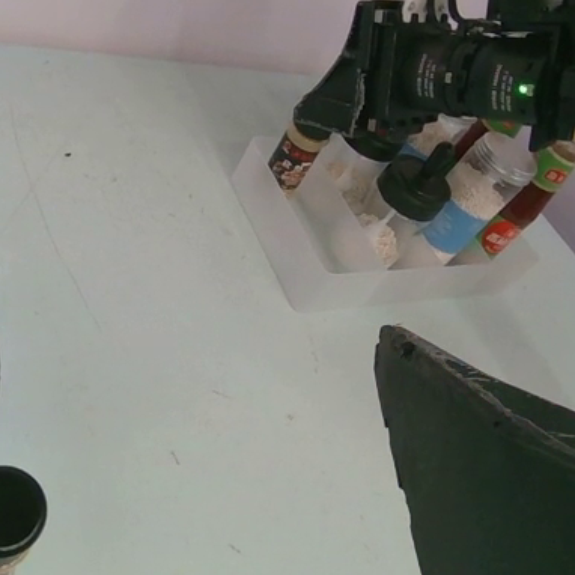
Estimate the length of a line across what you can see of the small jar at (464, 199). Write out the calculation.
True size ~ 12.0 cm
Edges: (424, 241), (519, 144)
Apparent size = sqrt((519 - 424)**2 + (241 - 144)**2) = 136 px
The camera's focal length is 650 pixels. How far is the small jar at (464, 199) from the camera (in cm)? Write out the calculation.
Depth = focal length * true size / apparent size = 650 * 12.0 / 136 = 57.4 cm
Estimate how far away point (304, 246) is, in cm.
56.3
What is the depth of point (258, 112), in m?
0.763
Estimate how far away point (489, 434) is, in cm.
9.3
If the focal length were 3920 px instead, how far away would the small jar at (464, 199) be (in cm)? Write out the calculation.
Depth = focal length * true size / apparent size = 3920 * 12.0 / 136 = 345.9 cm
